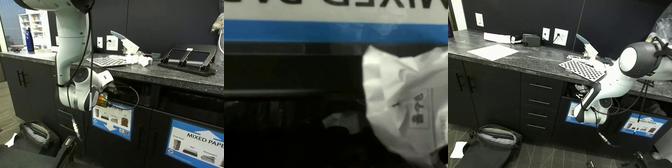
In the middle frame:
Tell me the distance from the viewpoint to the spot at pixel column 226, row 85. Somewhere near 4.2 in.
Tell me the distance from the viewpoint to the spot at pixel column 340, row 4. Somewhere near 4.6 in.
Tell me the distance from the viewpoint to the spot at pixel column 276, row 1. Somewhere near 4.6 in.
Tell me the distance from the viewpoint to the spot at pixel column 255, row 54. Somewhere near 4.3 in.
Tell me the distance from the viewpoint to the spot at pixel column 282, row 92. Somewhere near 4.2 in.
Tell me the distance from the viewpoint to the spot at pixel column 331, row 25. Somewhere near 4.5 in.
